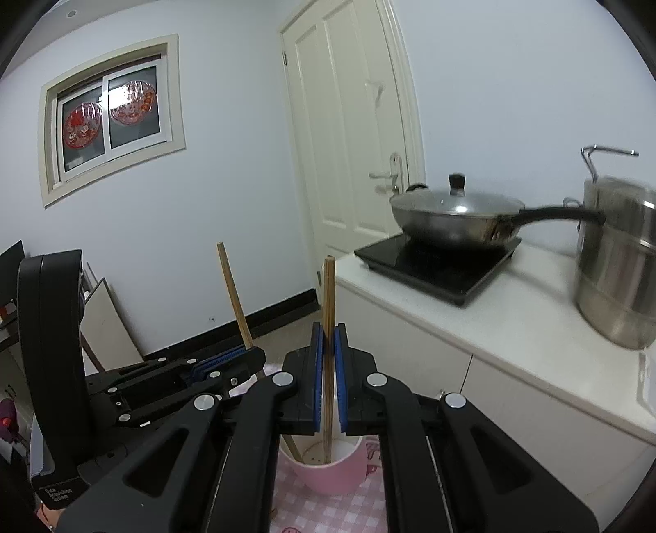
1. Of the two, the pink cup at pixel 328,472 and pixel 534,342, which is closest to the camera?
pink cup at pixel 328,472
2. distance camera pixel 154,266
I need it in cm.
125.4
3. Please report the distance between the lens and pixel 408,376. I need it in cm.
43.6
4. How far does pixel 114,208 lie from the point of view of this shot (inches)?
40.8
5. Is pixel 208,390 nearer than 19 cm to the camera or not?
Yes
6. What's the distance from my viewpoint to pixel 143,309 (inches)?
49.8
